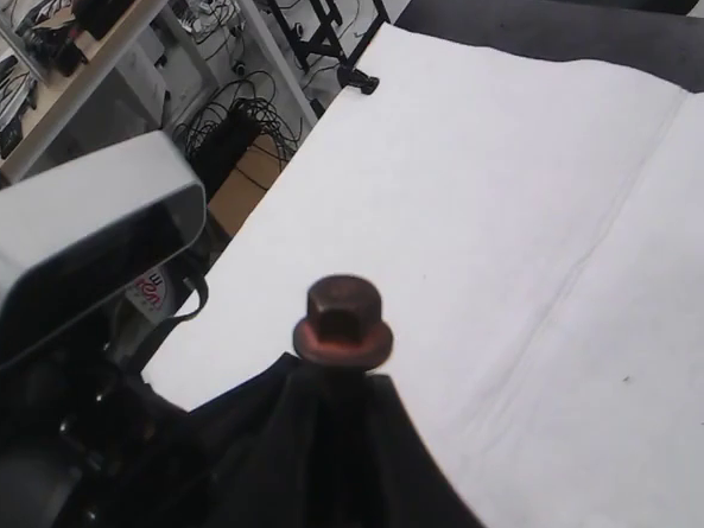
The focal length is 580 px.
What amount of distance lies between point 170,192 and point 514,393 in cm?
31.9

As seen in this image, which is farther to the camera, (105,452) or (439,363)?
(439,363)

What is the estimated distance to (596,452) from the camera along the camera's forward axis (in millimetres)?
364

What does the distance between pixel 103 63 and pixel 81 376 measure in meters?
1.222

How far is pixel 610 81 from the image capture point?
1.682 ft

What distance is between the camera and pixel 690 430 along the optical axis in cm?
34.7

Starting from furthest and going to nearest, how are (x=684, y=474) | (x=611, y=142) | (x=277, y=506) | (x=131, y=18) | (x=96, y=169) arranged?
(x=131, y=18)
(x=611, y=142)
(x=684, y=474)
(x=96, y=169)
(x=277, y=506)

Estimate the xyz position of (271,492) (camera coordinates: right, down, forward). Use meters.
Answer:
(-0.011, 0.032, 0.085)

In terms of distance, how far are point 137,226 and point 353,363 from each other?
8.1 centimetres

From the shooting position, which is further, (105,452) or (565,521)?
(565,521)

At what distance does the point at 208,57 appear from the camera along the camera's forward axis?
2.465m

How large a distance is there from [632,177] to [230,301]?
383 mm

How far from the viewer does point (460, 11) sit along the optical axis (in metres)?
0.678

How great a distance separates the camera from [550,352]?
41.0 cm

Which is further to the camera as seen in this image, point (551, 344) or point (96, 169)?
point (551, 344)

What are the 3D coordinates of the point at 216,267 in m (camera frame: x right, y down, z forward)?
(-0.149, 0.004, 0.653)

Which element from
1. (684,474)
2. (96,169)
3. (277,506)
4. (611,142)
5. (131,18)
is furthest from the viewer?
(131,18)

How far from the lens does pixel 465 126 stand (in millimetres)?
572

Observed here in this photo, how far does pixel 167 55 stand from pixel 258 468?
265.4cm

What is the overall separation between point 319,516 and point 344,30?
2.327 meters

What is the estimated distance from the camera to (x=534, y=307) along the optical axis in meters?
0.434

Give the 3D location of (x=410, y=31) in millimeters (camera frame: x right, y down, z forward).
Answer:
(71, -282, 716)

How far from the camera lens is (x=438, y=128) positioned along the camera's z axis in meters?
0.588
